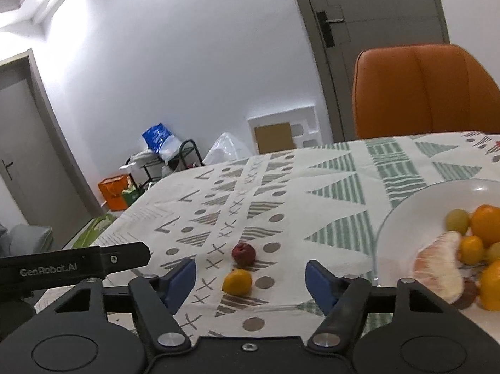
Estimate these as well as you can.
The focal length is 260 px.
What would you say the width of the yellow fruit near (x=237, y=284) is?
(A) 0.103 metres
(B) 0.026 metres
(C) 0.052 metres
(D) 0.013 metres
B
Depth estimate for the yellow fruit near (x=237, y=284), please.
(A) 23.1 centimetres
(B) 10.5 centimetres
A
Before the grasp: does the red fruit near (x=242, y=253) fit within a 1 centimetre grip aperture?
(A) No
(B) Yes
A
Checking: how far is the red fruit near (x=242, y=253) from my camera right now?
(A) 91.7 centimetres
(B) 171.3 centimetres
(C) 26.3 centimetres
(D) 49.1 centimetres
C
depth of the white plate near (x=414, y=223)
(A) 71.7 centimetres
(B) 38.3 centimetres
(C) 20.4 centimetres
C
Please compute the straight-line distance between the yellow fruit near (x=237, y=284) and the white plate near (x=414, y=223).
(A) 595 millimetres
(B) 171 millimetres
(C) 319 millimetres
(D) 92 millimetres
B
